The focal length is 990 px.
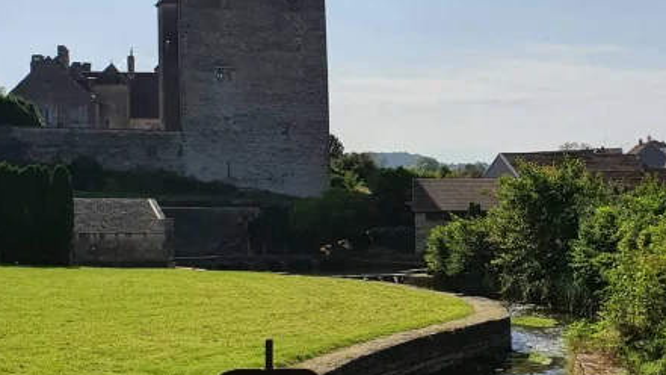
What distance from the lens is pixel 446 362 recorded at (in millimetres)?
17001

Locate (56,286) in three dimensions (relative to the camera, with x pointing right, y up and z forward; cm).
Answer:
(-654, -234, 2359)

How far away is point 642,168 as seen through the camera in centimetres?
5203

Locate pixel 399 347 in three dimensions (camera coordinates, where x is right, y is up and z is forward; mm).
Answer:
(1050, -2517, 15546)

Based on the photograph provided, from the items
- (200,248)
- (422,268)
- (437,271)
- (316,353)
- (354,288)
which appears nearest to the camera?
(316,353)

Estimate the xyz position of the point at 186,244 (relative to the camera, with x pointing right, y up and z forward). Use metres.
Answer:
(-7.53, -2.91, 51.04)

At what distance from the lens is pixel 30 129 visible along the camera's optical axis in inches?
2333

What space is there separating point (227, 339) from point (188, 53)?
4409 cm

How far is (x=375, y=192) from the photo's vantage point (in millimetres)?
52299

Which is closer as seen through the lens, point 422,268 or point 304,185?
point 422,268

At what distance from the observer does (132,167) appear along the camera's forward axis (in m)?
59.2

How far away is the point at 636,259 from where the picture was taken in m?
14.4

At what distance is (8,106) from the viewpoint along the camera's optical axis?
61.0 metres

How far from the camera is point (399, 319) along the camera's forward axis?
1859 cm

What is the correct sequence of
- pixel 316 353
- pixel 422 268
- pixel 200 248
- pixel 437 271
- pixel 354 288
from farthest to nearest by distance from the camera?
pixel 200 248, pixel 422 268, pixel 437 271, pixel 354 288, pixel 316 353

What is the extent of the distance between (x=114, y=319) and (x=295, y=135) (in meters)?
41.6

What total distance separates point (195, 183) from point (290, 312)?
39854 mm

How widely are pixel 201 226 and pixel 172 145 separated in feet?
27.0

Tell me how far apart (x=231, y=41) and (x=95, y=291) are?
3633 cm

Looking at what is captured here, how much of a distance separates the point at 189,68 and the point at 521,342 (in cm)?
3991

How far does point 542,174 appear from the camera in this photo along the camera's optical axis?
2822 centimetres

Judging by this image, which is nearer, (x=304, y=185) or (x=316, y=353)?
(x=316, y=353)

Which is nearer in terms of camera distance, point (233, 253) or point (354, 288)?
point (354, 288)
